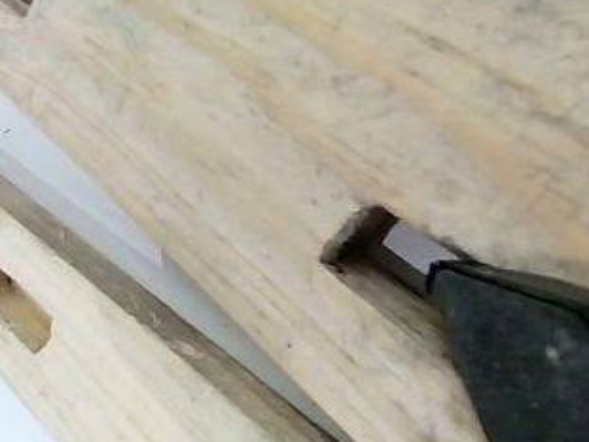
Q: For this image, determine the depth of the surface at (197, 429). Use a full sentence.
A: Along the camera's viewing axis, the surface at (197, 429) is 10.3 centimeters out.
Q: Which of the surface at (161, 16) and the surface at (493, 25) is the camera farther from? Use a full sentence.
A: Of the two, the surface at (161, 16) and the surface at (493, 25), the farther is the surface at (161, 16).
Q: Let me know the depth of the surface at (463, 422). Use a full sentence.
A: In this image, the depth of the surface at (463, 422) is roughly 8.4 centimeters.
Q: how far is it the surface at (493, 25) to the surface at (84, 141)
Use a full sentence.
A: The distance from the surface at (493, 25) to the surface at (84, 141) is 8.5 centimeters.
